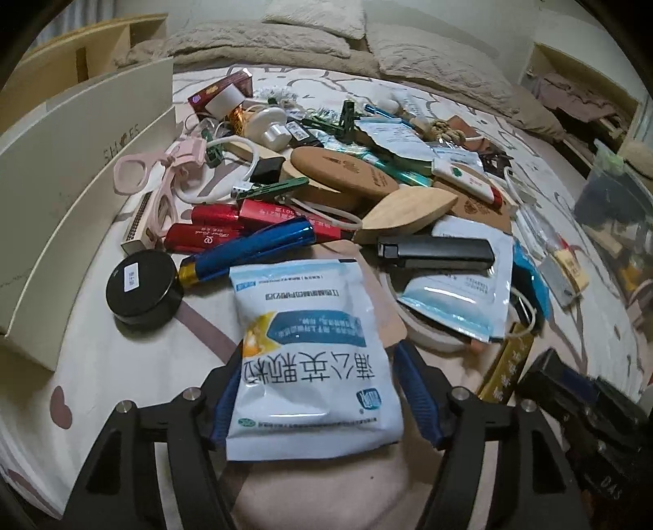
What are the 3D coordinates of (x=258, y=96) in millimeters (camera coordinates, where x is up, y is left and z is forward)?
(273, 97, 291)

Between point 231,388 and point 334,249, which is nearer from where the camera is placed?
point 231,388

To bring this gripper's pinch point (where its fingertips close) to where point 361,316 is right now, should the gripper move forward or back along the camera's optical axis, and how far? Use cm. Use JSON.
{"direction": "back", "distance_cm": 2.4}

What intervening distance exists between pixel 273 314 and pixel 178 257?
0.312ft

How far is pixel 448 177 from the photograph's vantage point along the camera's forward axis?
0.195 metres

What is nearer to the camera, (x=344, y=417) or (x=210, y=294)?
(x=344, y=417)

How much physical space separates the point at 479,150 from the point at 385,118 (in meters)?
0.205

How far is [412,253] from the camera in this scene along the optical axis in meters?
0.142

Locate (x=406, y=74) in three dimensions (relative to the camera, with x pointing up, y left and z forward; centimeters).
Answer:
(69.5, -27.9, 59.9)

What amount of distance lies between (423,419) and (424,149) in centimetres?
25.4

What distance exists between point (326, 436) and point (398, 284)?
99 mm

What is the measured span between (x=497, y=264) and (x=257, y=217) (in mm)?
161

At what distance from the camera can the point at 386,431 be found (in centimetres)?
7.9

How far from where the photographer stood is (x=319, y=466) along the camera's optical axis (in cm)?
8.9

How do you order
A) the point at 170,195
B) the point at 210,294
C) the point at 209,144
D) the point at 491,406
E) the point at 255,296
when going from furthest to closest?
the point at 209,144
the point at 170,195
the point at 210,294
the point at 255,296
the point at 491,406

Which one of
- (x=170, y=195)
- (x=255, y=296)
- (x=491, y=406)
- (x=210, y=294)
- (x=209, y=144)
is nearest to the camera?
(x=491, y=406)

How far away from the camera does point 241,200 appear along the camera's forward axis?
158 millimetres

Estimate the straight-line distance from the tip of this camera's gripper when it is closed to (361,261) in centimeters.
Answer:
5.4

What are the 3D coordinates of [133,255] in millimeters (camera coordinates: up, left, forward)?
(15, 119, 123)

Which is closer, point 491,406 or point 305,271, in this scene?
point 491,406

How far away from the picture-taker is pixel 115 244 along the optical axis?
0.143m

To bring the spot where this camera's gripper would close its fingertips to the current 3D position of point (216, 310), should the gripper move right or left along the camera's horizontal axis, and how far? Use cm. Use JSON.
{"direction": "left", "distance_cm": 5.9}

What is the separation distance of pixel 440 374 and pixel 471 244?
0.093m

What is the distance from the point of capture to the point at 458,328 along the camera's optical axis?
0.122 meters

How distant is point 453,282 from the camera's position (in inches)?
5.42

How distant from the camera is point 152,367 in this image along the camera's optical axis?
102mm

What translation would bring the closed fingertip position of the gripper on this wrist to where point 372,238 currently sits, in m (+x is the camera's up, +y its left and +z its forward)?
(0.061, -0.031, 0.027)
